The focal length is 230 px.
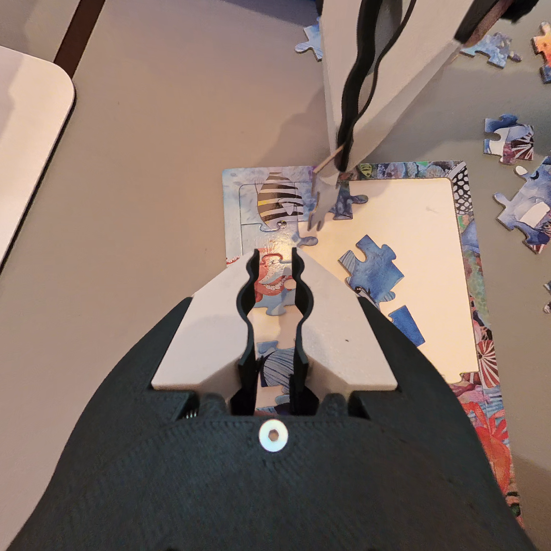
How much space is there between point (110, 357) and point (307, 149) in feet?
0.76

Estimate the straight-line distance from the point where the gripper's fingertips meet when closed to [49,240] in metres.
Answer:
0.18

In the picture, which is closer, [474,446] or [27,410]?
[474,446]

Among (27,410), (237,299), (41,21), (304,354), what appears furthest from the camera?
(41,21)

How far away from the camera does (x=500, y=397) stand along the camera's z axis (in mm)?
189

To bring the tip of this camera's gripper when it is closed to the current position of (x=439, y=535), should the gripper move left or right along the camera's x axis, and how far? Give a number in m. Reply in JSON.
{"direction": "right", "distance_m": 0.026}

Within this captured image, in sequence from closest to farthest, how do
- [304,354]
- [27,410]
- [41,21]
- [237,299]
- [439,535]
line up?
[439,535], [304,354], [237,299], [27,410], [41,21]

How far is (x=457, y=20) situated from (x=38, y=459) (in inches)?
13.08

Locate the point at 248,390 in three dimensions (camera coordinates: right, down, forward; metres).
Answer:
(-0.021, 0.089, 0.178)

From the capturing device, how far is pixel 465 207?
0.667 feet

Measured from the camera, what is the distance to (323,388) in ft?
0.22

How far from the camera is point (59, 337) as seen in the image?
0.17m

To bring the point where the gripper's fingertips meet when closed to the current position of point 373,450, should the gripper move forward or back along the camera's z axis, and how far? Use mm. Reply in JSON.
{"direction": "back", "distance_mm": 105}

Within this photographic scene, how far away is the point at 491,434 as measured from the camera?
185mm

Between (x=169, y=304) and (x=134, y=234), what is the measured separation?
0.06 meters

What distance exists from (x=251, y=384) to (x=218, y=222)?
13.2 centimetres

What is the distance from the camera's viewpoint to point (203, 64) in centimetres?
20.3

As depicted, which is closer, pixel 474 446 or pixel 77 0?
pixel 474 446

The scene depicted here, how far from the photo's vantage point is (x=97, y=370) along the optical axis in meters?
0.17

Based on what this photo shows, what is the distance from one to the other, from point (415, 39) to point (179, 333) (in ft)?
0.46

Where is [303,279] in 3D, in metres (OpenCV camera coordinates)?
(0.013, 0.002, 0.104)

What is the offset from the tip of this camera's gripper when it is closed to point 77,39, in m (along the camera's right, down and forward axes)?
(-0.171, -0.188, 0.048)

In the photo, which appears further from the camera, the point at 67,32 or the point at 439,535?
the point at 67,32

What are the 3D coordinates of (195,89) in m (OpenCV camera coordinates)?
(-0.070, -0.161, 0.201)

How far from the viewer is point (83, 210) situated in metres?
0.18

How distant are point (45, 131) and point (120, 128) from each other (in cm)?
5.7

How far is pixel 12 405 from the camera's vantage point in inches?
6.65
